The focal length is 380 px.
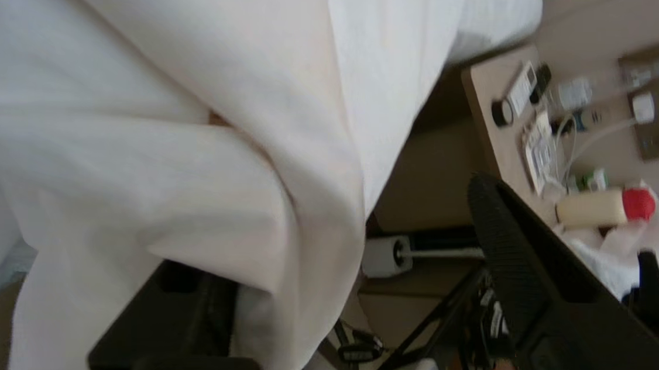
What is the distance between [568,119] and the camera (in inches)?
36.93

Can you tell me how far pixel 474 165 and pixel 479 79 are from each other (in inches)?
7.31

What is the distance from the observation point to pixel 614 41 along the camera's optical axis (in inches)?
34.15

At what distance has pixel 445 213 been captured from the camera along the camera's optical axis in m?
0.917

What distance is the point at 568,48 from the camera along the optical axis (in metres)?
0.924

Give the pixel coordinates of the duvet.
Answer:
[199, 176]

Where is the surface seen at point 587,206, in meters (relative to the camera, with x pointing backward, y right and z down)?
(-0.825, 0.559, 0.046)

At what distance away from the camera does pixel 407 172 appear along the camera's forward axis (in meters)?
0.945

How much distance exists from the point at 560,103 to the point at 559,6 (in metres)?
0.227

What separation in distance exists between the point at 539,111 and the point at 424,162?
282 millimetres

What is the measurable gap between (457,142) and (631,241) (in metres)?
0.376

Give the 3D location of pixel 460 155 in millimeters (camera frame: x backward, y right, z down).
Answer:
(-817, 278, -63)

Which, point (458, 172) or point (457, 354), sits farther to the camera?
point (458, 172)

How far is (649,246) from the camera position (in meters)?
0.720

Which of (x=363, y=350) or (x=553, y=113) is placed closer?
(x=363, y=350)

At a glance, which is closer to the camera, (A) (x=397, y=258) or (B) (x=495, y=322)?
(B) (x=495, y=322)

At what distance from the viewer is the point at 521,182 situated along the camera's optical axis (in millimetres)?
754

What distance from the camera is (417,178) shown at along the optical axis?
3.044 feet
